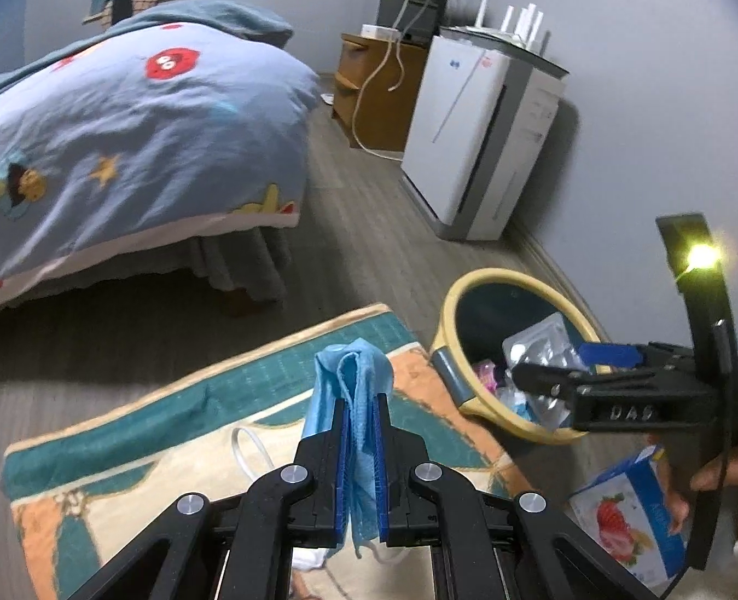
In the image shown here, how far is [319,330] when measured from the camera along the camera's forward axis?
368 mm

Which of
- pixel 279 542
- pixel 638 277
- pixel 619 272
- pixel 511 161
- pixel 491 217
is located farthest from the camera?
pixel 491 217

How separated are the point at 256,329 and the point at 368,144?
1029 millimetres

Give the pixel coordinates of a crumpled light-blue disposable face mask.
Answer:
(354, 385)

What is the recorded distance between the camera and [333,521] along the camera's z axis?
0.062 m

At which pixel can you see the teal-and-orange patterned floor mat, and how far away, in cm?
(231,402), 29.3 cm

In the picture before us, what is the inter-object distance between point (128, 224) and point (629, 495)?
849 mm

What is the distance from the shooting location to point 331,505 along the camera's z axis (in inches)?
2.65

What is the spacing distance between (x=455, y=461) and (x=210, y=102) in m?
0.473

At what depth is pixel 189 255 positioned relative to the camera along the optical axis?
1.532ft

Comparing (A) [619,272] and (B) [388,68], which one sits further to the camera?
(B) [388,68]

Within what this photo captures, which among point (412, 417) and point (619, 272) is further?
point (619, 272)

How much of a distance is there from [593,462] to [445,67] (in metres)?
1.068

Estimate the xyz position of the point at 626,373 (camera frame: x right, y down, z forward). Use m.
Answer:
(0.134, 0.035, 0.135)

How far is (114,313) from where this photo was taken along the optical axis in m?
0.582

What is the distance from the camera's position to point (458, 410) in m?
0.328

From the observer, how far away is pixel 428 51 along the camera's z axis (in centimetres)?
102.8

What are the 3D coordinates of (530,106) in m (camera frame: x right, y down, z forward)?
(0.405, -0.494, 0.676)

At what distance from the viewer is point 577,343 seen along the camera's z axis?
0.431 meters

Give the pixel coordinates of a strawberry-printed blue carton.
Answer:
[631,511]
